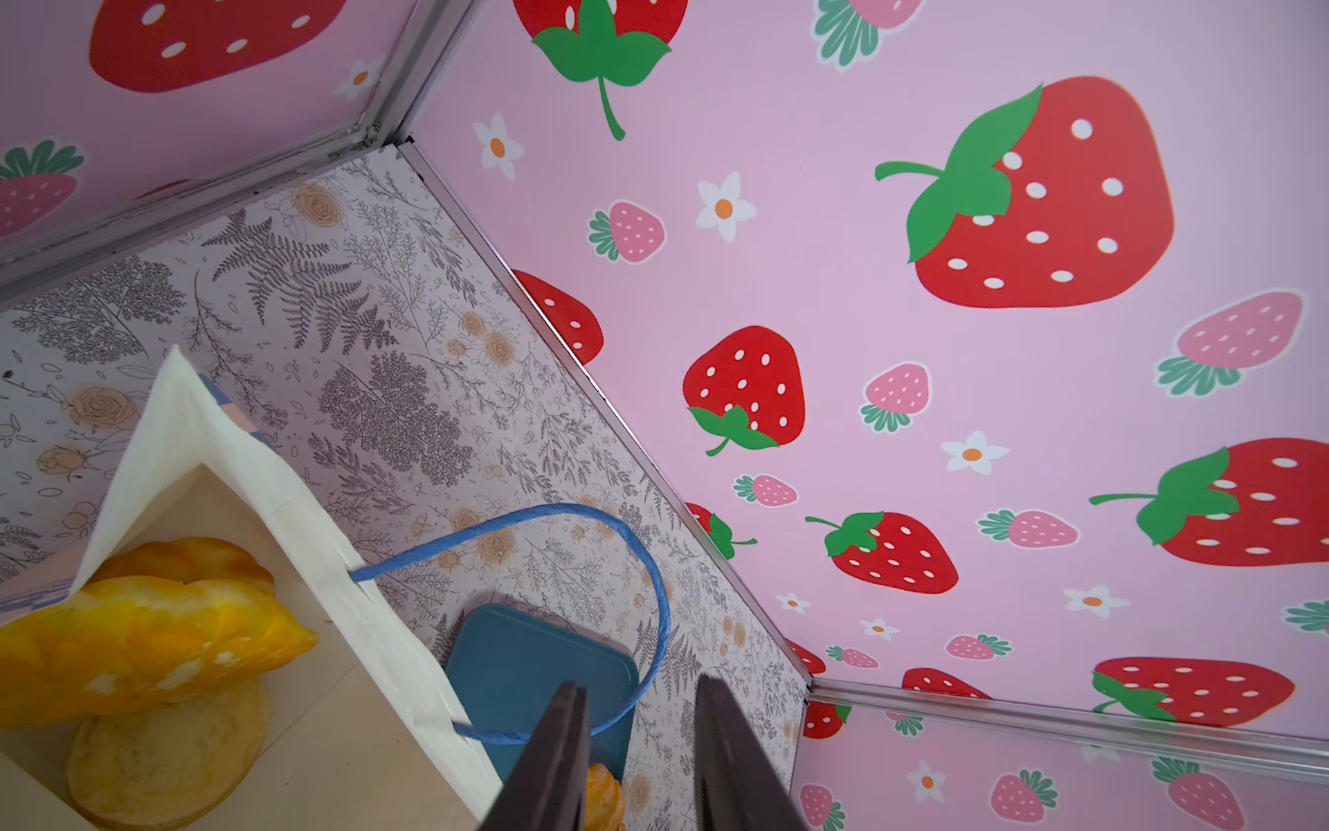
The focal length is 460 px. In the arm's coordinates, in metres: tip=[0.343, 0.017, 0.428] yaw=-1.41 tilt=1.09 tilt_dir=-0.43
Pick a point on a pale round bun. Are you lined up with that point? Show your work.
Pale round bun: at (163, 760)
Going straight down, the gripper lands at: (371, 656)
Offset right in the picture ≈ -0.043 m
Offset up in the picture ≈ -0.057 m
Picture right, in the arm's axes = (cos(yaw), sin(yaw)) = (cos(-1.41), sin(-1.41)) = (0.160, -0.987)
Picture up, in the arm's axes = (-sin(yaw), cos(yaw)) = (0.987, 0.160)
Move = offset right × picture right + offset up × picture up = -0.043 × (0.160, -0.987) + (-0.057) × (0.987, 0.160) = (-0.063, 0.033) m
New position = tip + move = (0.343, 0.017) + (-0.063, 0.033) = (0.280, 0.050) m
Distance to move = √((-0.063)² + 0.033²) = 0.071 m
Lined up (within 0.02 m)? 0.071 ≥ 0.02, so no
